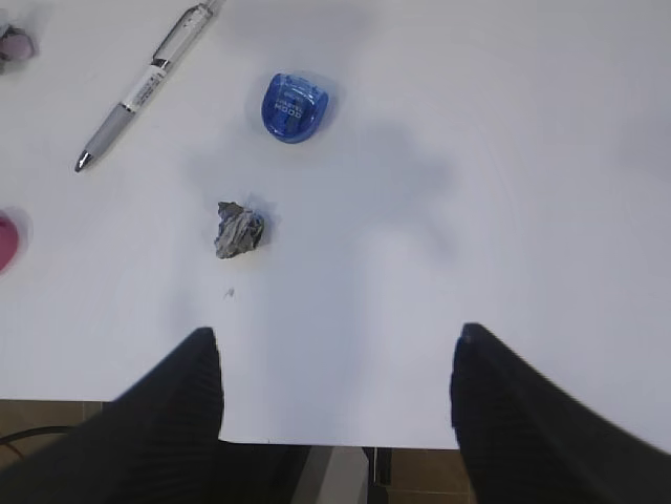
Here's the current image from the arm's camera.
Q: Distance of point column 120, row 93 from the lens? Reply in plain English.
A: The distance from the camera to point column 120, row 93 is 13.8 inches.
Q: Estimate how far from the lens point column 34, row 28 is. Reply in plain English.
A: By my estimate, point column 34, row 28 is 14.1 inches from the camera.
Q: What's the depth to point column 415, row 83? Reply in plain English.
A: From the viewpoint of this photo, point column 415, row 83 is 12.9 inches away.
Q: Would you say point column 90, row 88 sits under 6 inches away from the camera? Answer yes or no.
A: No
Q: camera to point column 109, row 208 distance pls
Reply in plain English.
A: Point column 109, row 208 has a depth from the camera of 13.8 inches.
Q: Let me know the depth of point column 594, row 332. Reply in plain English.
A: From where the picture was taken, point column 594, row 332 is about 12.2 inches away.
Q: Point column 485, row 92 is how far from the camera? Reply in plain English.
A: The z-distance from the camera to point column 485, row 92 is 12.6 inches.
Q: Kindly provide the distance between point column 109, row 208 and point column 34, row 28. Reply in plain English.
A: The distance separating point column 109, row 208 and point column 34, row 28 is roughly 5.4 inches.
